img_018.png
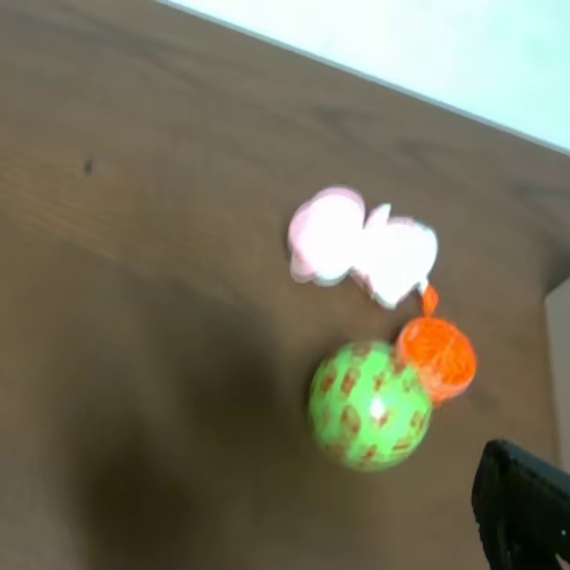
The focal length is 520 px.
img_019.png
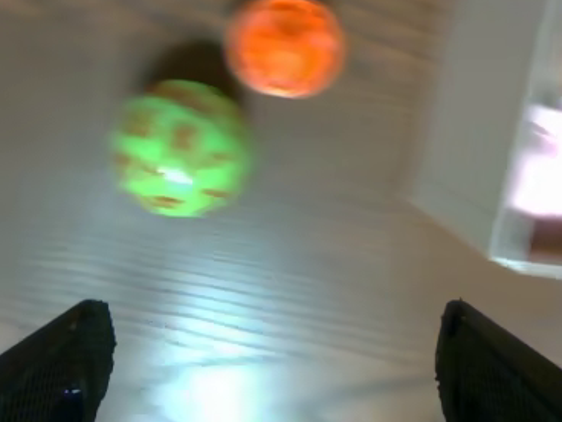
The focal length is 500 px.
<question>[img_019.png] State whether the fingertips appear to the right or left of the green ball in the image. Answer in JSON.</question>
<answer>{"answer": "right"}</answer>
